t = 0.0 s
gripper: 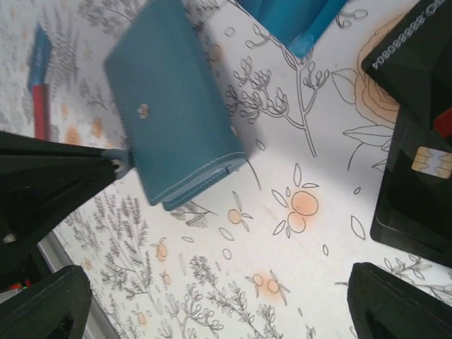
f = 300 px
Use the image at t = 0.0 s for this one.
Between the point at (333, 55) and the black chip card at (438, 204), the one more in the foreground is the black chip card at (438, 204).
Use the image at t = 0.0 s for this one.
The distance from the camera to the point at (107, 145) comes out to 25.1 centimeters.
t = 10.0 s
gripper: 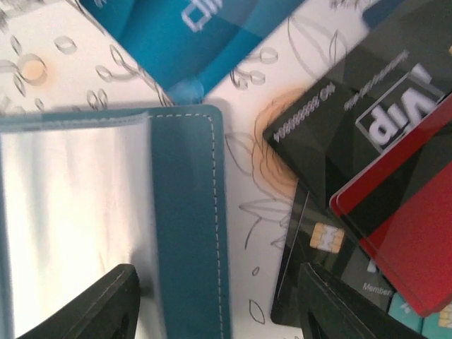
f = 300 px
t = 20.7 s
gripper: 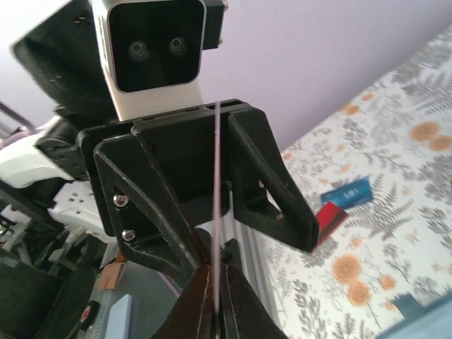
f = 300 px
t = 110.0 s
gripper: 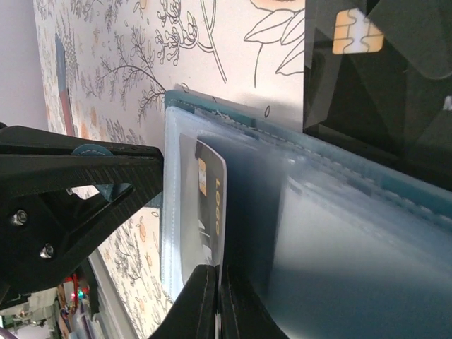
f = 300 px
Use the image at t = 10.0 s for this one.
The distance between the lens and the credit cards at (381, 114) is 10.6 centimeters.
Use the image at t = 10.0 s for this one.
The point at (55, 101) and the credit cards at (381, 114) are 11.2 centimeters apart.
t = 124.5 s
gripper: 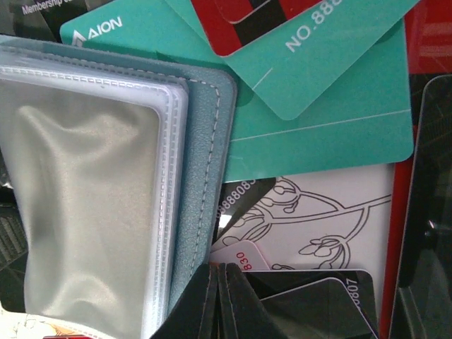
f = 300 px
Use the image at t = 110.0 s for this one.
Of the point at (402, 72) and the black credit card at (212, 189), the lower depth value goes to the point at (402, 72).
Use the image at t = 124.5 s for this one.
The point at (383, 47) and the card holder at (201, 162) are 4.9 centimeters apart.
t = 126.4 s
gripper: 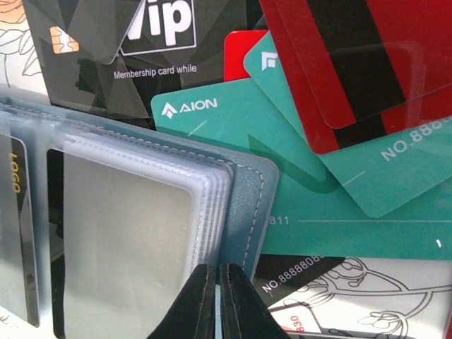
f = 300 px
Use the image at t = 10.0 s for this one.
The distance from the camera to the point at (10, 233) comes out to 9.8 centimeters.
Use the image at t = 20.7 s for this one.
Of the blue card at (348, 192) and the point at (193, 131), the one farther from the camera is the blue card at (348, 192).
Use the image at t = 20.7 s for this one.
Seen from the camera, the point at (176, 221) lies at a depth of 11.0 centimeters.
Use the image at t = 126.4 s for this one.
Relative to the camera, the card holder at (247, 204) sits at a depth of 8.9 centimeters.
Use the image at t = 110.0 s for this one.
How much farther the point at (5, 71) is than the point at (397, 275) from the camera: 48.5 centimeters.
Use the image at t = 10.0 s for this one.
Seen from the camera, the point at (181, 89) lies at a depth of 10.2 centimeters.
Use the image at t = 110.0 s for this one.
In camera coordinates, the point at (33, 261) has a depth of 13.2 centimeters.
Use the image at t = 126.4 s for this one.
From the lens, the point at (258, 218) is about 9.0 centimeters away.
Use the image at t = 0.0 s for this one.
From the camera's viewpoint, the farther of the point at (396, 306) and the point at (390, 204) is the point at (390, 204).
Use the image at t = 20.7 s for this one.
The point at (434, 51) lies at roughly 58.3 centimeters from the camera.
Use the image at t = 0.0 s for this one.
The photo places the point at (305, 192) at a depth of 13.6 centimeters.
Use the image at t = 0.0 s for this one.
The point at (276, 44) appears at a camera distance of 14.0 centimeters.
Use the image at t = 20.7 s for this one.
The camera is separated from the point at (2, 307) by 181.9 centimeters.
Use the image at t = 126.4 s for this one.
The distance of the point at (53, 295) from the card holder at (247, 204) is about 9.2 centimeters.
